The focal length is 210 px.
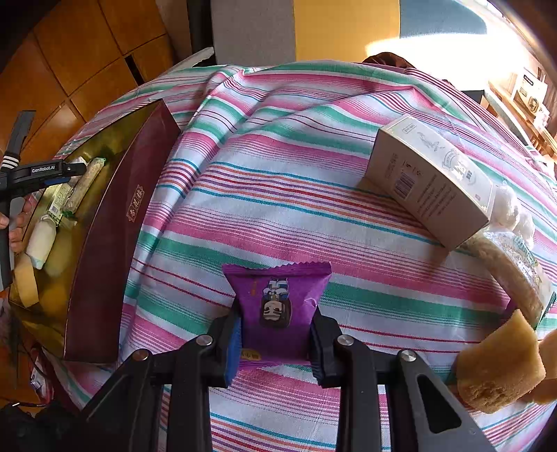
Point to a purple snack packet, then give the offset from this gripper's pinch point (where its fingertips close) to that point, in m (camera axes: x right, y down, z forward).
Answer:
(277, 303), offset (0.000, -0.010, -0.037)

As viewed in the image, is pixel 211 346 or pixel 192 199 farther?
pixel 192 199

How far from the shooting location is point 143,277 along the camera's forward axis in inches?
5.63

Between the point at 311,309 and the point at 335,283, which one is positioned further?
the point at 335,283

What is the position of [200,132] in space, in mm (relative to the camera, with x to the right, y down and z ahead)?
(-79, -119, 199)

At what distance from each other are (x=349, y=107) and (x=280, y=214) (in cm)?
15.6

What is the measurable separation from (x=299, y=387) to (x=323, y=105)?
24.8cm

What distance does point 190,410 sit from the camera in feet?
0.14

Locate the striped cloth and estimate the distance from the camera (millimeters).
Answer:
(279, 195), 159 millimeters

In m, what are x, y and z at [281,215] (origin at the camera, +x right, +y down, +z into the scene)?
(0.005, -0.020, 0.151)

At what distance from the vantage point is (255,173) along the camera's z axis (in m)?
0.17

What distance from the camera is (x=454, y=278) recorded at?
116 millimetres

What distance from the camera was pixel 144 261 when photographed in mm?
153

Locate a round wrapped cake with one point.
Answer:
[508,264]

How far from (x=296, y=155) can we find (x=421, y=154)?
10.5cm

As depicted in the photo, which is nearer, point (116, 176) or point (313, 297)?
point (313, 297)

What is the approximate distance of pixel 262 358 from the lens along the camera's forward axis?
0.297ft

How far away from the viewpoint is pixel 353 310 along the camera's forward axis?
119mm

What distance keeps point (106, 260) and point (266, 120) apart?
7.94 inches

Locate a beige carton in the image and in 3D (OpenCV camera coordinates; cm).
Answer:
(432, 181), at (10.4, -4.1, 10.8)

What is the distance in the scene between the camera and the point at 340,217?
0.481ft
